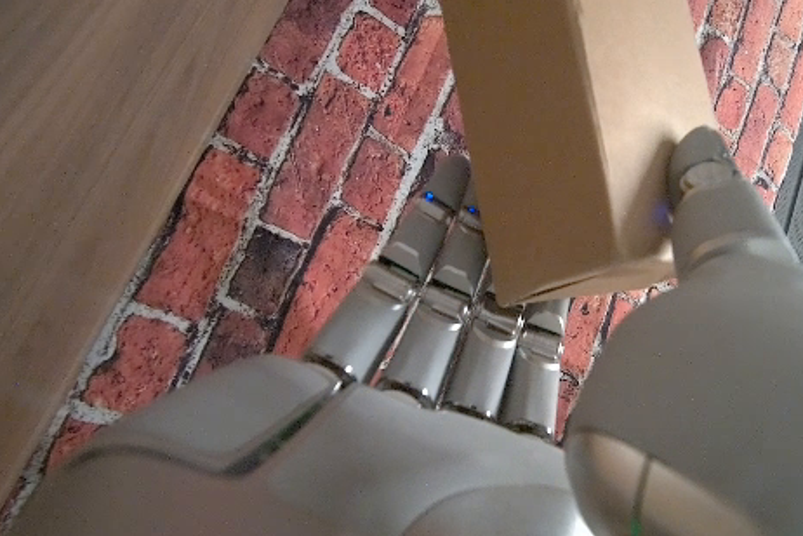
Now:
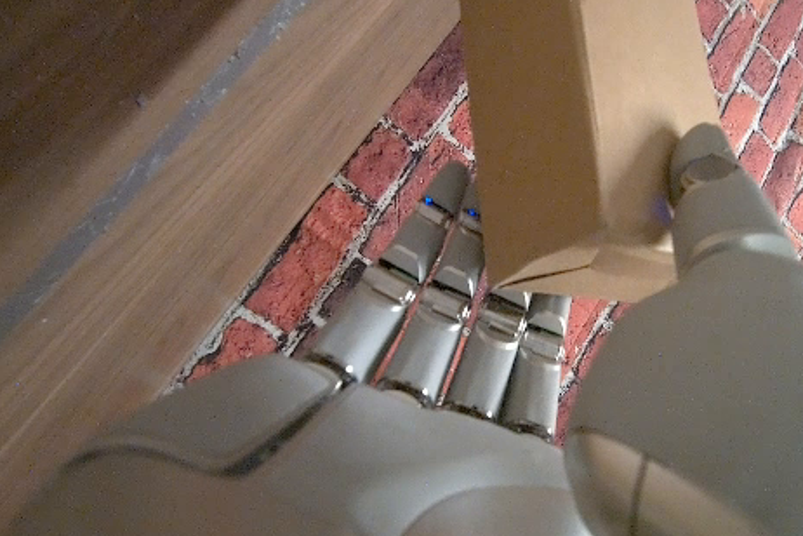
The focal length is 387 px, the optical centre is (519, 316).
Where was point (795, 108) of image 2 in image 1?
[708, 0]
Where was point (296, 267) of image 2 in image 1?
[190, 248]
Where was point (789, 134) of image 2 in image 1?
[706, 29]
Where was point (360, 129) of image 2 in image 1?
[227, 75]
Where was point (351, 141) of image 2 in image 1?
[220, 90]
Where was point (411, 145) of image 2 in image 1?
[296, 89]
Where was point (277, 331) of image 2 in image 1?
[183, 323]
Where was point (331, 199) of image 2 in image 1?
[213, 163]
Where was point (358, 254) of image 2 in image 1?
[259, 222]
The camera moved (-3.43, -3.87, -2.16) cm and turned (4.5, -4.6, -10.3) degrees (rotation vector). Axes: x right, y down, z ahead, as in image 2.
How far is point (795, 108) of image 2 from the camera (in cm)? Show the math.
Same point in image 1: (708, 0)
Lens distortion: small, but non-square pixels can throw off triangulation
Depth: about 71.9 cm
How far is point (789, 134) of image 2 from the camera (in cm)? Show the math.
Same point in image 1: (706, 29)
Lens distortion: small, but non-square pixels can throw off triangulation
Depth: about 71.0 cm
